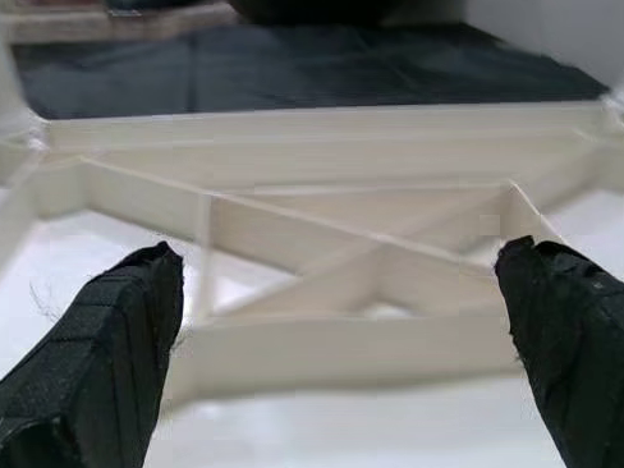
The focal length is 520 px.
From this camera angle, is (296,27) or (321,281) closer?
(321,281)

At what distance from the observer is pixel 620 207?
325mm

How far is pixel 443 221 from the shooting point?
0.269 metres

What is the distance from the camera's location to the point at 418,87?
1.843ft

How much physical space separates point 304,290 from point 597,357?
0.152 m

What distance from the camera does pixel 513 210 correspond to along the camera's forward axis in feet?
0.933

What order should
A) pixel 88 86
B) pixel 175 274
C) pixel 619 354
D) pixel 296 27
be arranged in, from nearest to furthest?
pixel 619 354 < pixel 175 274 < pixel 88 86 < pixel 296 27

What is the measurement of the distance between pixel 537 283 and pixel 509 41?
2.521 feet

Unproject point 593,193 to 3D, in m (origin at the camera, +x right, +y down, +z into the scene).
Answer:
(0.180, -0.026, 0.338)

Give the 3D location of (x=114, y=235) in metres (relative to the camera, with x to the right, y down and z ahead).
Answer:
(-0.114, 0.001, 0.295)

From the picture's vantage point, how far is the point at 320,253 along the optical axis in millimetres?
254

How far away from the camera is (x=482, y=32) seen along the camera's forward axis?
0.796 meters

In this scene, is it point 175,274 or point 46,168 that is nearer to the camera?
point 175,274

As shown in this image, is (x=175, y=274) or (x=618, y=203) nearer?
(x=175, y=274)

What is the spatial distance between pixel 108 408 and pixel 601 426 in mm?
67

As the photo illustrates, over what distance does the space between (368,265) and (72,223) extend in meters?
0.185

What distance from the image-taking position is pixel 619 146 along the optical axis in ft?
1.148

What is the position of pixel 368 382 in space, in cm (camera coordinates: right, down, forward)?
(2.0, 5.4, 19.4)

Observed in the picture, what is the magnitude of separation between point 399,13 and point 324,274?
0.746m

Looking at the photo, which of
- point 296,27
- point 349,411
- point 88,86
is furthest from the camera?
point 296,27

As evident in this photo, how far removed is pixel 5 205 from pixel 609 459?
0.972ft

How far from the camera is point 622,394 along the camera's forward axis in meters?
0.070

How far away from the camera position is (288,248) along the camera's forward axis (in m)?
0.260
